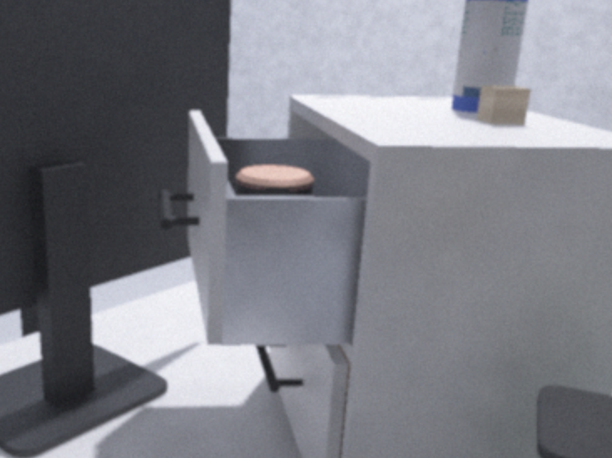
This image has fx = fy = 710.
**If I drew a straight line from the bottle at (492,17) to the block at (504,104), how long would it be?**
10.8 centimeters.

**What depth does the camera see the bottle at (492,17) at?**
71.4 centimeters.

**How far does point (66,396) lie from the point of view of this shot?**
77.3 centimeters.

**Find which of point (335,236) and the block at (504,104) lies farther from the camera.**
The block at (504,104).

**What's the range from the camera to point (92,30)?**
74.0 centimeters.

